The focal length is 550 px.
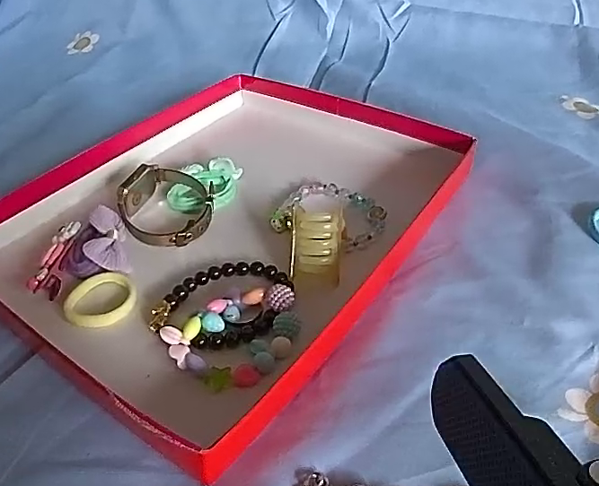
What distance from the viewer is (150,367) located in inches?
9.44

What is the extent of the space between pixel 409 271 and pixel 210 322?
0.11 meters

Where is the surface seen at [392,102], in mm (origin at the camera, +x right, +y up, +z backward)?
(79, 113, -441)

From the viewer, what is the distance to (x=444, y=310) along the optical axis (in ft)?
0.88

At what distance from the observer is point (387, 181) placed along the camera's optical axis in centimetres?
36.4

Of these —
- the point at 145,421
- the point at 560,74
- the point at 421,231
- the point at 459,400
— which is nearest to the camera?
the point at 459,400

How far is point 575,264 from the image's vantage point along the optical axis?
288mm

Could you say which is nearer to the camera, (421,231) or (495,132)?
(421,231)

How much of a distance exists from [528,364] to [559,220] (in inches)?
4.79

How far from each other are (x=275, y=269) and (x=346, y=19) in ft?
1.19

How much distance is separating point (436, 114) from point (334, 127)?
8.3cm

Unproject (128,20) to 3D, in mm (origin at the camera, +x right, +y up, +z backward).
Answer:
(-207, 279, -626)

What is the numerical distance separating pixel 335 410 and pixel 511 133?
0.26m

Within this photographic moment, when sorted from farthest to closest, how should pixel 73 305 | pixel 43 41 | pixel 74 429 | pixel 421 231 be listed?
pixel 43 41 → pixel 421 231 → pixel 73 305 → pixel 74 429

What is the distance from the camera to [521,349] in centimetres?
24.4

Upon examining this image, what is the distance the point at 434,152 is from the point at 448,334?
169 millimetres

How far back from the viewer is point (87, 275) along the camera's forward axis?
0.28 m

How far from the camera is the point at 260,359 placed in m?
0.24

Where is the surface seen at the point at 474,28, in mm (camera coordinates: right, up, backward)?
(184, 209, -509)

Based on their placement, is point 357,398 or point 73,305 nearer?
point 357,398

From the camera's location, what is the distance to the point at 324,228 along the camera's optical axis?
0.28 metres

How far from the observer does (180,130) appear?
1.342ft

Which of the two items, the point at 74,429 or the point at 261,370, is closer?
the point at 74,429
